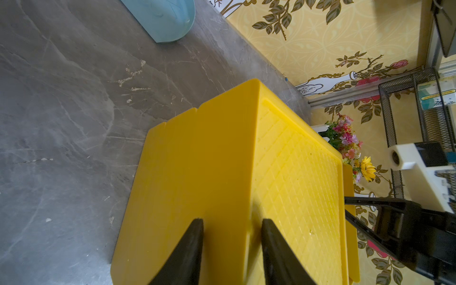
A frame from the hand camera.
sideways alignment to the blue dustpan	11.7 cm left
forward gap from the jaw tips along the tool axis to the blue dustpan	29.3 cm
Up or down in image to aim the fingers at the blue dustpan	Up
